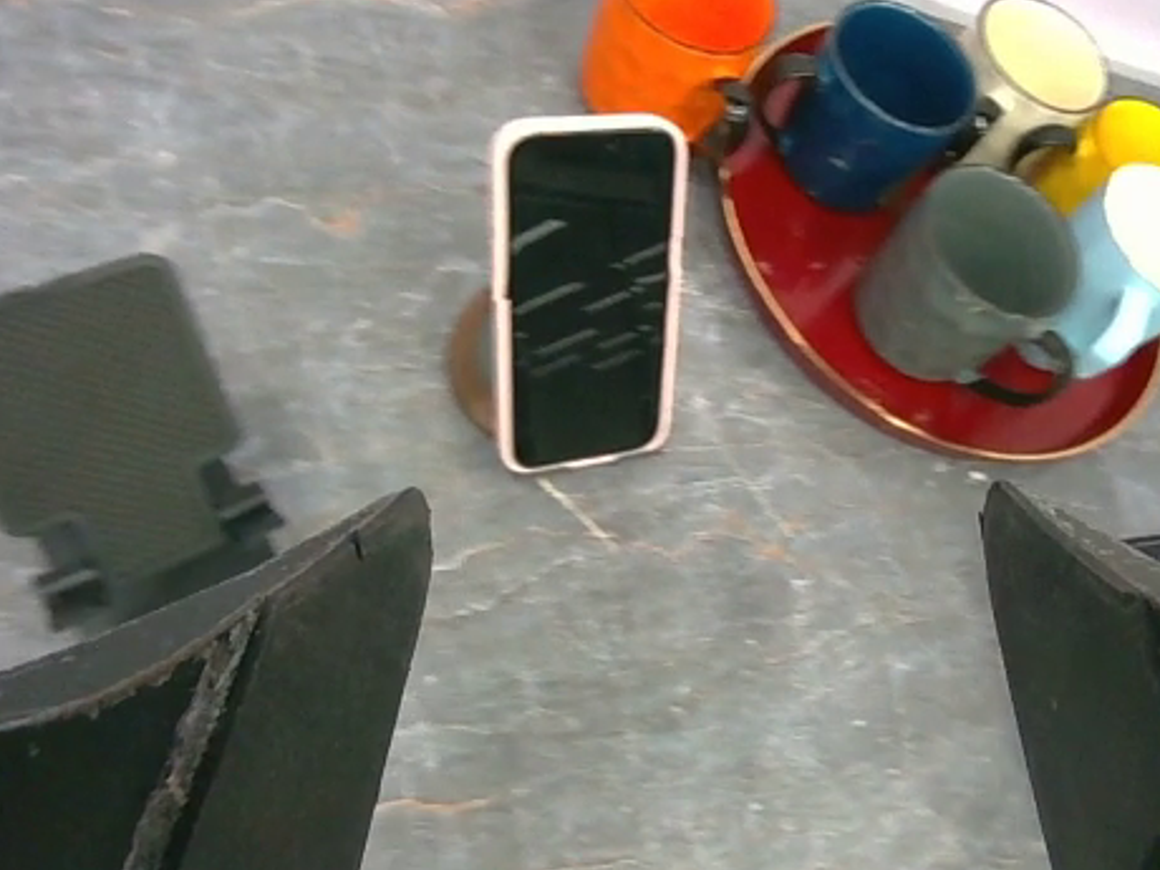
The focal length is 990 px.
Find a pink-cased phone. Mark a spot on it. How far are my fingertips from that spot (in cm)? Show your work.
Where the fingertips would meet: at (706, 516), depth ≈ 14.9 cm
Pink-cased phone: at (548, 124), depth ≈ 35.9 cm
Forward = object depth − fingertip depth = 35.9 − 14.9 = 21.0 cm
Right of the fingertips ≈ -6.0 cm
Down from the fingertips ≈ -11.6 cm
Distance = √(forward² + right² + down²) = √(21.0² + (-6.0)² + (-11.6)²) = 24.7 cm
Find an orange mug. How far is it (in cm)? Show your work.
Location: (644, 41)
Opposite edges: (599, 3), (757, 54)
Apparent span = √((757 − 599)² + (54 − 3)²) = 166 px
True span ≈ 8.3 cm
Depth = focal length × true span / apparent span = 990 × 8.3 / 166 = 49.5 cm
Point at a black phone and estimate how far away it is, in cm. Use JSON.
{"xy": [588, 187], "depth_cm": 37.5}
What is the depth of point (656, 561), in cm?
45.2
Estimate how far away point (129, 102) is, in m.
0.45
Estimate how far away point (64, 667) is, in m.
0.09
